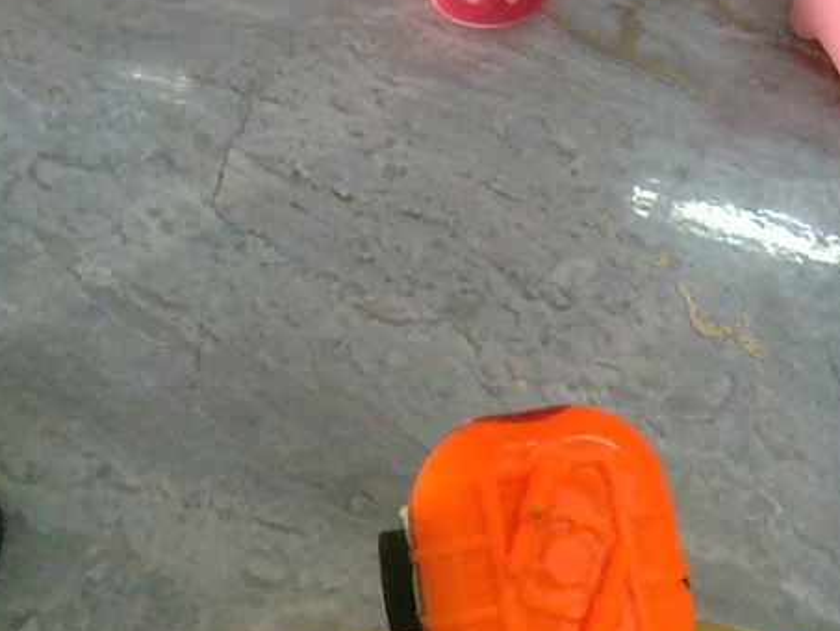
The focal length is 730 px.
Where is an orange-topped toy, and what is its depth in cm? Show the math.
Pixel: (555, 609)
Endpoints: (417, 595), (679, 543)
Size in the image = √((679 - 417)² + (595 - 543)²) = 267 px
True size ≈ 2.4 cm
Depth = focal length × true size / size in the image = 730 × 2.4 / 267 = 6.6 cm
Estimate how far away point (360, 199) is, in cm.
10.9
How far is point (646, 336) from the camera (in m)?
0.107
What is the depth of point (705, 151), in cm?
11.5
